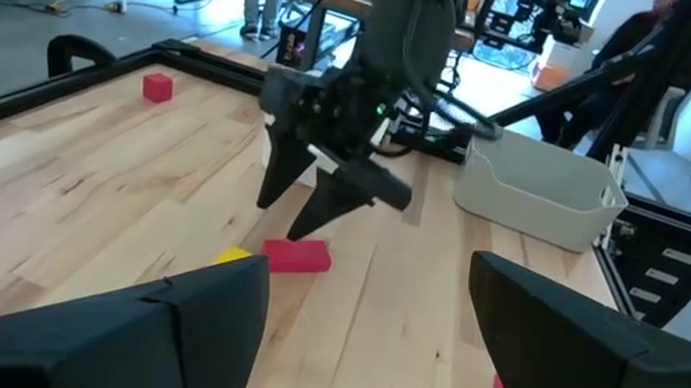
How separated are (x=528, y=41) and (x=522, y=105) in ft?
4.749

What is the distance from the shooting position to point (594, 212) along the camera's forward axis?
0.539 metres

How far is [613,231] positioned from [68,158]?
770 mm

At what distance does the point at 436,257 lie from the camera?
486 mm

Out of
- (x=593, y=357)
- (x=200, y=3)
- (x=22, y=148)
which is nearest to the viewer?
(x=593, y=357)

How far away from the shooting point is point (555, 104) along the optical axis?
66.0 cm

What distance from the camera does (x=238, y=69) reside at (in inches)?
30.14

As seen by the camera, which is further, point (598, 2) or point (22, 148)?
point (598, 2)

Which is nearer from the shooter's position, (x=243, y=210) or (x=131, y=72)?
(x=243, y=210)

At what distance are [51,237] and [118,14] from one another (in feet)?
12.298

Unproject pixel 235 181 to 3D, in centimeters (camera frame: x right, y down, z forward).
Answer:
(-12.9, -1.5, 50.7)

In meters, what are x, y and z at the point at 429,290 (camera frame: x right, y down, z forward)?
(0.084, 0.097, 0.440)

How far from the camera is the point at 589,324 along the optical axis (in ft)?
0.226

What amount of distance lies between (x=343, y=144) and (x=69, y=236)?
252mm

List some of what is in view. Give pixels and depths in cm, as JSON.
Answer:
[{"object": "red bar", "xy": [296, 256], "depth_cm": 41.2}]

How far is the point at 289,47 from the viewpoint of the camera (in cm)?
260.6

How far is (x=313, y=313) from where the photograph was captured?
1.234ft

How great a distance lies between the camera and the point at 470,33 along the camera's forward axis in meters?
1.946
